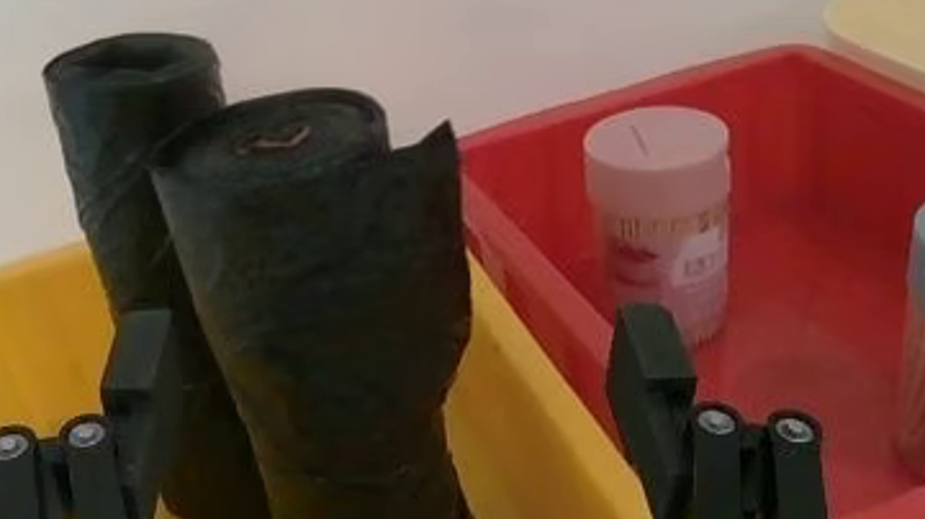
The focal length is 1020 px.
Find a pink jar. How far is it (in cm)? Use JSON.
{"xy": [656, 160], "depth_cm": 36.6}
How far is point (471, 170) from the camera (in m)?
0.436
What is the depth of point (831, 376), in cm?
37.7
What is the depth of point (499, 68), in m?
0.508
